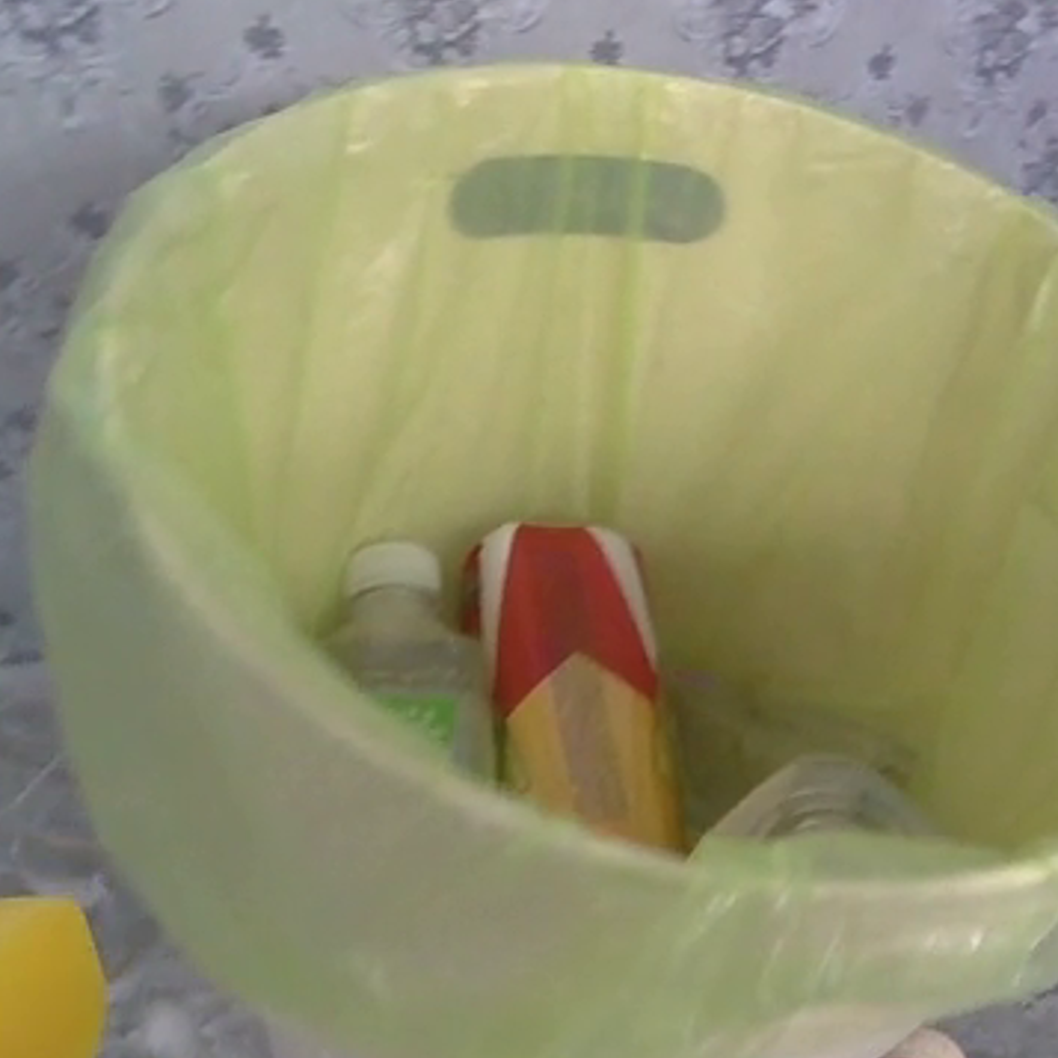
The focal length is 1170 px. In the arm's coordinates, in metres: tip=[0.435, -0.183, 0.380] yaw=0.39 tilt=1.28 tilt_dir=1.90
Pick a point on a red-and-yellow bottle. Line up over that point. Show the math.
Red-and-yellow bottle: pixel (567, 691)
Where the gripper would land: below the picture
Offset right in the picture ≈ 0.010 m
Offset up in the picture ≈ 0.199 m
Picture right, in the arm's axes = (cos(yaw), sin(yaw)) = (cos(0.39), sin(0.39)) = (0.925, 0.380)
Picture up, in the arm's axes = (-sin(yaw), cos(yaw)) = (-0.380, 0.925)
Move = offset right × picture right + offset up × picture up = 0.010 × (0.925, 0.380) + 0.199 × (-0.380, 0.925) = (-0.066, 0.188) m
Target = tip + move = (0.435, -0.183) + (-0.066, 0.188) = (0.369, 0.005) m
Length of the move = √((-0.066)² + 0.188²) = 0.199 m
Lined up before the move (within 0.02 m)? 0.199 ≥ 0.02, so no
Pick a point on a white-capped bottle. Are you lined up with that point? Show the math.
White-capped bottle: pixel (401, 641)
Where the gripper would land: below the picture
Offset right in the picture ≈ -0.046 m
Offset up in the picture ≈ 0.210 m
Picture right, in the arm's axes = (cos(yaw), sin(yaw)) = (cos(0.39), sin(0.39)) = (0.925, 0.380)
Picture up, in the arm's axes = (-sin(yaw), cos(yaw)) = (-0.380, 0.925)
Move = offset right × picture right + offset up × picture up = -0.046 × (0.925, 0.380) + 0.210 × (-0.380, 0.925) = (-0.122, 0.177) m
Target = tip + move = (0.435, -0.183) + (-0.122, 0.177) = (0.313, -0.006) m
Length of the move = √((-0.122)² + 0.177²) = 0.215 m
Lined up (within 0.02 m)? 0.215 ≥ 0.02, so no
